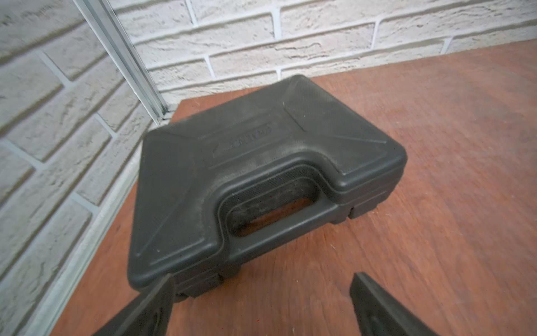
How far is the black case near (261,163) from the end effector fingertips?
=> From the fingertips, the distance to the black case near (261,163) comes to 0.098 m.
